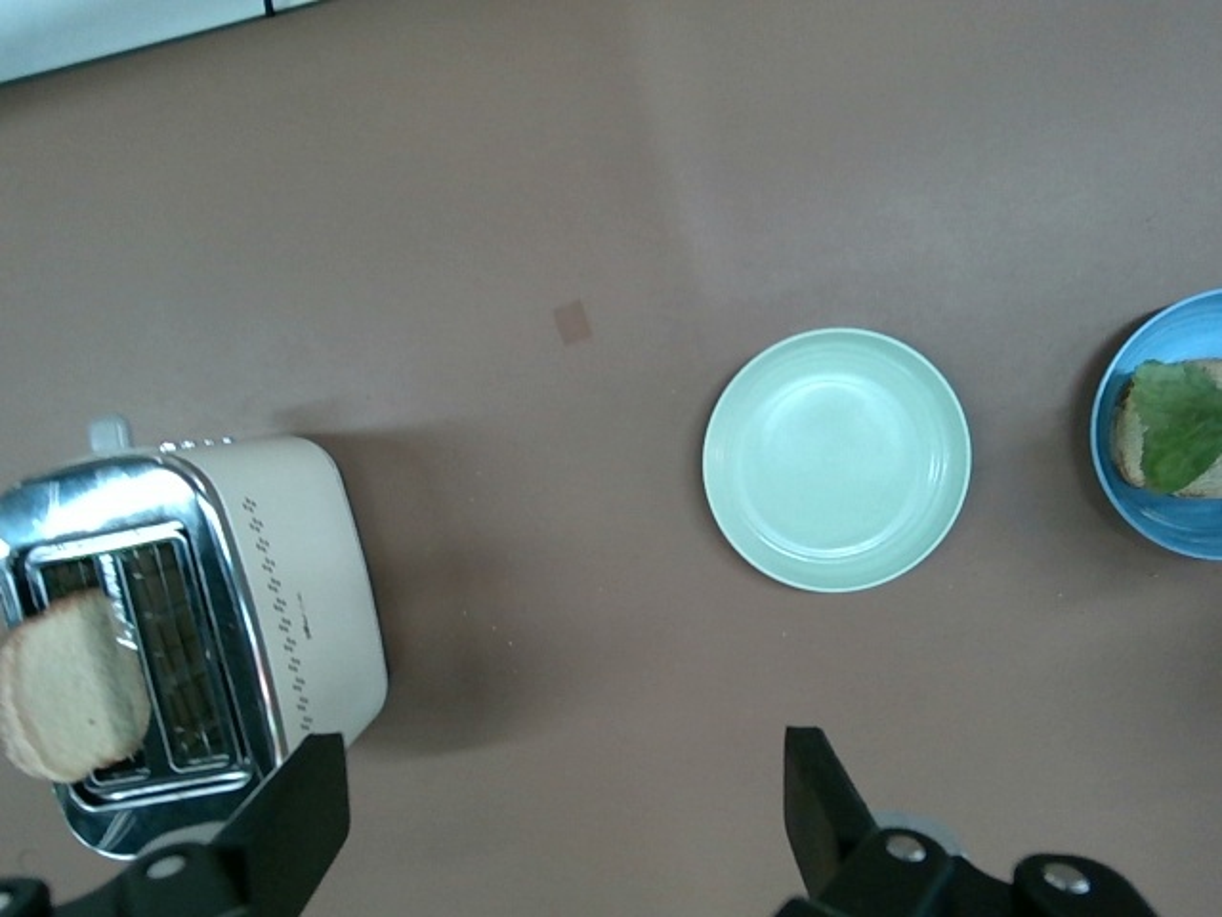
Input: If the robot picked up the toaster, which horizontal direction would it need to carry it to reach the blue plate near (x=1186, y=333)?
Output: right
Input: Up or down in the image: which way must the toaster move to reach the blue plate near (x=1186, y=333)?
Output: up
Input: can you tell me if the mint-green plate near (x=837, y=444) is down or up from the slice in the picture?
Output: up
